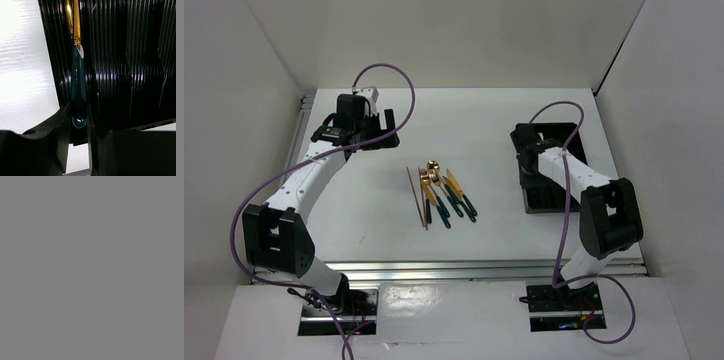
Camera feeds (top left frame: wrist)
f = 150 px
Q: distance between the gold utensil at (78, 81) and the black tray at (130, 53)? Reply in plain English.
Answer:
In the real scene, the gold utensil at (78, 81) and the black tray at (130, 53) are separated by 88 millimetres, point to point.
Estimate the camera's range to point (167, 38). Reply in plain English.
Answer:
The picture puts point (167, 38) at a depth of 183 millimetres.
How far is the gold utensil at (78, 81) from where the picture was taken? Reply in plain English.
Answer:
From the lens, the gold utensil at (78, 81) is about 134 millimetres away.
